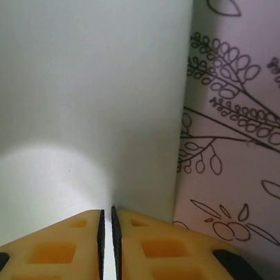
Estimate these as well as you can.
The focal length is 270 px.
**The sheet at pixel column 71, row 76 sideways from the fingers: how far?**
1.2 cm to the left

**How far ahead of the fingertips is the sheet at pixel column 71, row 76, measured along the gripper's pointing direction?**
About 0.9 cm

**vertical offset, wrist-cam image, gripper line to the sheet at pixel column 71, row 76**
4.9 cm up

